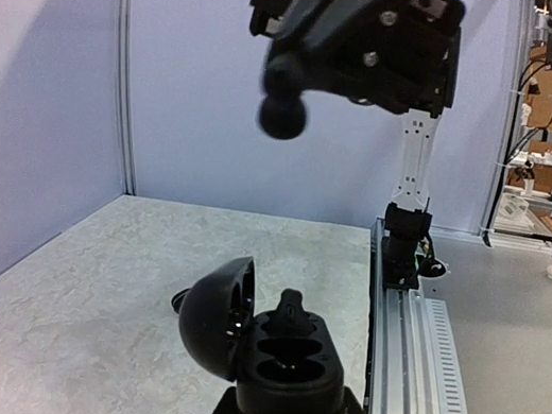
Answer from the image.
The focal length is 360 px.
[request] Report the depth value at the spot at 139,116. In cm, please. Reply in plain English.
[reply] Approximately 97.3 centimeters.
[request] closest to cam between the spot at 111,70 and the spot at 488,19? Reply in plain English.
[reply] That would be the spot at 488,19.
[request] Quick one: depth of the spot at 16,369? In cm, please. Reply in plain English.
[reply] Somewhere near 38.3 centimeters.
